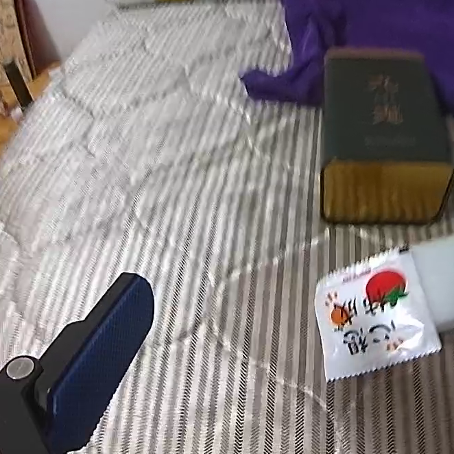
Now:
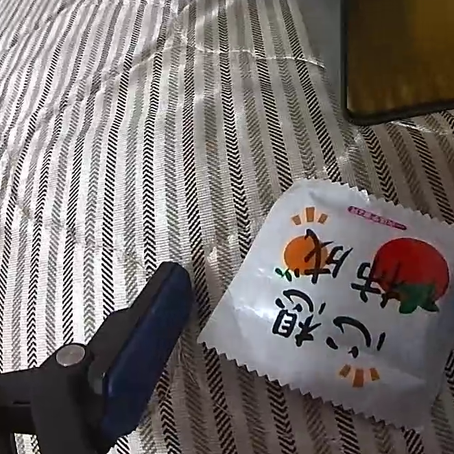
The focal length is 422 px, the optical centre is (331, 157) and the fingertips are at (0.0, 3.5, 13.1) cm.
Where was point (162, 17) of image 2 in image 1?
[239, 122]
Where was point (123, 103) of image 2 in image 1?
[206, 177]
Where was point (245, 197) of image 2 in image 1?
[260, 249]
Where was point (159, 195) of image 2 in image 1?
[217, 237]
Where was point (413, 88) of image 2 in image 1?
[362, 213]
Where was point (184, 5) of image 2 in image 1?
[254, 116]
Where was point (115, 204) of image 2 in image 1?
[193, 235]
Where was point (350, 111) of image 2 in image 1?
[326, 216]
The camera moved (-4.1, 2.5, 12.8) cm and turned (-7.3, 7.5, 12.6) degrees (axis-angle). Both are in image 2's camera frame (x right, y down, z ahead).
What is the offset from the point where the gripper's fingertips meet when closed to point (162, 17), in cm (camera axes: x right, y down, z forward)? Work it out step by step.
Match in image 1: (239, 122)
Lens distortion: too large to triangulate
Depth by eye ≈ 20.5 cm
Right of the camera ≈ -9.1 cm
Down from the camera ≈ -7.5 cm
From the fingertips = (right, down, depth) − fingertips = (-9.1, -7.5, 20.5) − (0.0, 3.5, 13.1) = (-9.1, -11.0, 7.4) cm
If I closed now, would that point be between the fingertips? no
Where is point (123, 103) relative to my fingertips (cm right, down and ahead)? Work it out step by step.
Match in image 1: (206, 177)
Lens distortion: too large to triangulate
Depth by eye ≈ 16.9 cm
Right of the camera ≈ -9.2 cm
Down from the camera ≈ -2.3 cm
From the fingertips = (right, down, depth) − fingertips = (-9.2, -2.3, 16.9) − (0.0, 3.5, 13.1) = (-9.2, -5.8, 3.8) cm
If I closed now, would that point be between the fingertips? no
